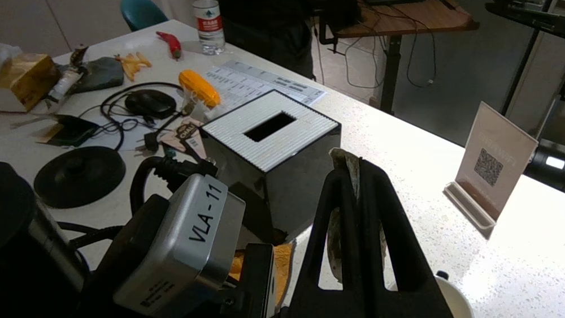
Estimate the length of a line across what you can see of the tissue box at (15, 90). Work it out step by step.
True span ~ 10.8 cm
Edges: (3, 65), (26, 110)
Span in the image = sqrt((26 - 3)**2 + (110 - 65)**2) = 51 px
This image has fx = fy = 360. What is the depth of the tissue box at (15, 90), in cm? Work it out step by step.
Depth = focal length * true span / span in the image = 360 * 10.8 / 51 = 76.2 cm
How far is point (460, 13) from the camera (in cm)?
127.7
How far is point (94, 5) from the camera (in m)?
2.057
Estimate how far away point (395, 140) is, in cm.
70.0
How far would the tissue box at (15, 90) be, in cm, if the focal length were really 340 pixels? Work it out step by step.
Depth = focal length * true span / span in the image = 340 * 10.8 / 51 = 72.0 cm
